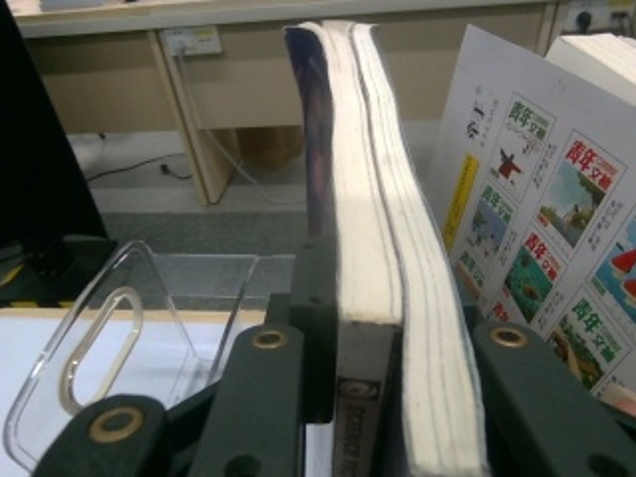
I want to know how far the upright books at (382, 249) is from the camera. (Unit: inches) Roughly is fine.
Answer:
It's about 3 in away.
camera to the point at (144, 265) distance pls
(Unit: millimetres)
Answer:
That's 291 mm.
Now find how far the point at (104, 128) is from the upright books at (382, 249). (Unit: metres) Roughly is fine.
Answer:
~1.80 m
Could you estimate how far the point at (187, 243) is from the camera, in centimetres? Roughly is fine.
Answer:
Roughly 160 cm.
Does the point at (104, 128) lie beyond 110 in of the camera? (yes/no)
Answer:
No
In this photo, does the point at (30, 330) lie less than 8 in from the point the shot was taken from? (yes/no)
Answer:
No
